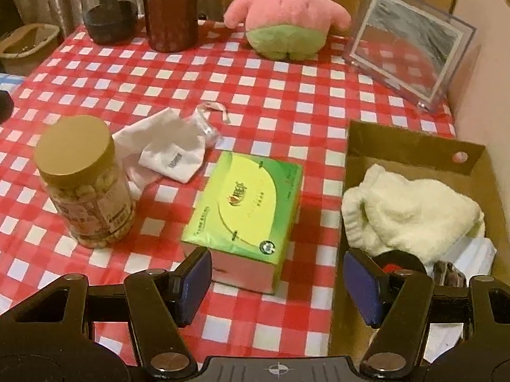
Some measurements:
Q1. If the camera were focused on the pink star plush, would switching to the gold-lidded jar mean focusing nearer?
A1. Yes

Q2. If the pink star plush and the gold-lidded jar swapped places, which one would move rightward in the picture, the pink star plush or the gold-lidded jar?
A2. The gold-lidded jar

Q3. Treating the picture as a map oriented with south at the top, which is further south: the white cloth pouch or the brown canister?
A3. The brown canister

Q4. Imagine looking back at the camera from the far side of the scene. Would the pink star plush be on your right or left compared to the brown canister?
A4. Left

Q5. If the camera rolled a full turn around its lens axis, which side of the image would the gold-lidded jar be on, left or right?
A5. Left

